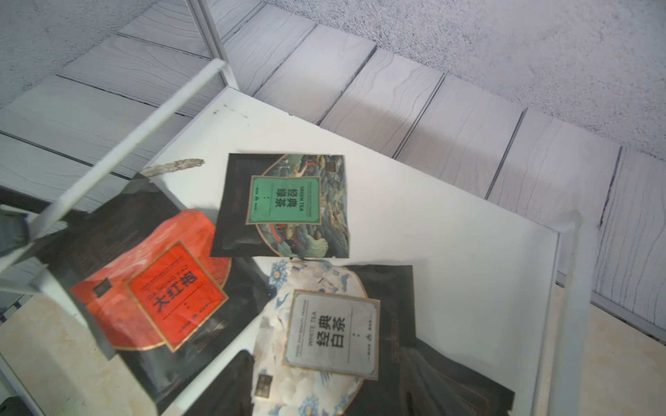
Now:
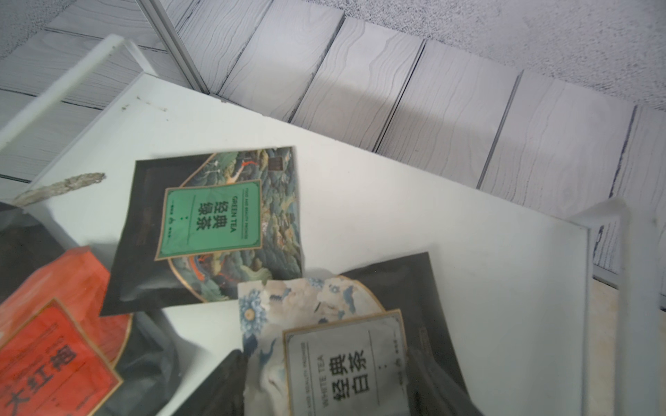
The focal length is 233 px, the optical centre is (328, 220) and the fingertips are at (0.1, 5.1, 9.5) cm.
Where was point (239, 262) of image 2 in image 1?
[305, 232]
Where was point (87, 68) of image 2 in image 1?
[201, 83]
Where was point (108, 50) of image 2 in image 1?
[214, 71]
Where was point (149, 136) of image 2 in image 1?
[235, 136]
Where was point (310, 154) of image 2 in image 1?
[356, 162]
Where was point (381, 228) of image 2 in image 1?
[406, 219]
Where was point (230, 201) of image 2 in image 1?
[298, 190]
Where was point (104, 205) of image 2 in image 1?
[204, 182]
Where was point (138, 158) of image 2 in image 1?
[230, 151]
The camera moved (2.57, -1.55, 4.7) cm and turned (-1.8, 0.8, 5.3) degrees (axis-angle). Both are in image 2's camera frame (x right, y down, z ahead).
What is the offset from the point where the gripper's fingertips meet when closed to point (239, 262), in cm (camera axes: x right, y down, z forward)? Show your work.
Same point in image 1: (305, 232)
Lens distortion: small
Without the rotation = (305, 232) rotated by (1.8, -0.8, -5.3) degrees = (303, 227)
Shift in x = 303 − 239 = 64 px
Pixels from centre = 303 − 328 = -25 px
Depth = (focal length × move right − pixels from centre × move ahead) ÷ shift = (233 × 2.57 − (-25) × 4.7) ÷ 64 = (598.81 − (-117.5)) ÷ 64 = 716.31 ÷ 64 = 11.2 cm
Right of the camera = (x − centre x) × depth ÷ focal length = (239 − 328) × 11.2 ÷ 233 = -4.3 cm
Down from the camera = (y − centre y) × depth ÷ focal length = (262 − 220) × 11.2 ÷ 233 = 2.0 cm
From the fingertips = (right, down, depth) − fingertips = (-4.3, 2.0, 11.2) − (0.1, 5.1, 9.5) = (-4.4, -3.1, 1.7) cm
Between the fingers? no
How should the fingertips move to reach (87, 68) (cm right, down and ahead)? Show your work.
Same point in image 1: (201, 83)
Lens distortion: small
Without the rotation = (201, 83) rotated by (1.8, -0.8, -5.3) degrees = (182, 85)
Shift in x = 182 − 87 = 95 px
Pixels from centre = 182 − 328 = -146 px
Depth = (focal length × move right − pixels from centre × move ahead) ÷ shift = (233 × 2.57 − (-146) × 4.7) ÷ 95 = (598.81 − (-686.2)) ÷ 95 = 1285.01 ÷ 95 = 13.5 cm
Right of the camera ≈ -13.9 cm
Down from the camera ≈ -8.2 cm
From the fingertips = (right, down, depth) − fingertips = (-13.9, -8.2, 13.5) − (0.1, 5.1, 9.5) = (-14.0, -13.3, 4.0) cm
Between the fingers? no
